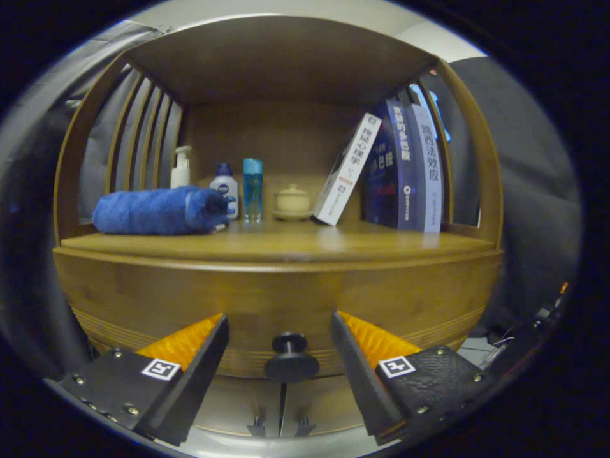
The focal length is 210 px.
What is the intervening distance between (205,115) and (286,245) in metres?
0.507

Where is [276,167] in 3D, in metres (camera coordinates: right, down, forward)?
(-0.064, -0.169, 0.476)

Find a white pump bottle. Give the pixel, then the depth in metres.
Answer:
(180, 167), 0.362 metres

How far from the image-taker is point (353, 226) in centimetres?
34.9

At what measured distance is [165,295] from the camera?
0.409 ft

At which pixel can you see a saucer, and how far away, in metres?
[294, 217], 0.390 metres

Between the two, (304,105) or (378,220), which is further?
(304,105)

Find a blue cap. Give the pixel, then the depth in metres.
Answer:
[253, 166], 0.381 metres

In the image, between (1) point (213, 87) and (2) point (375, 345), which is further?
(1) point (213, 87)

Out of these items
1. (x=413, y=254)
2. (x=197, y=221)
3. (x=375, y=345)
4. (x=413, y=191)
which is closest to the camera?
(x=375, y=345)

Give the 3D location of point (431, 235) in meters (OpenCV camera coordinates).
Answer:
(0.175, 0.008, 0.250)

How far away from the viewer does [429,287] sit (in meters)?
0.159

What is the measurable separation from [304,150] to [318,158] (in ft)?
0.136

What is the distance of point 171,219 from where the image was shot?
186 millimetres

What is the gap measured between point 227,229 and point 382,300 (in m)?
0.211

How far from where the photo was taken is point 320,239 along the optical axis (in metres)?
0.204

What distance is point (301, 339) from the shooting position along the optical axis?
0.136 m

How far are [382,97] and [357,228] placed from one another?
1.354ft

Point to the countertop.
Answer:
[353, 245]

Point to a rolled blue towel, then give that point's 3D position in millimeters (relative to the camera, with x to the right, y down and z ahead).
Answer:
[160, 212], at (-150, -22, 180)

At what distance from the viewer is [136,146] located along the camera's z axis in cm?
24.9

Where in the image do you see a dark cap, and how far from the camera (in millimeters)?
(224, 169), 393 millimeters

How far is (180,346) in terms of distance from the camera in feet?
0.261
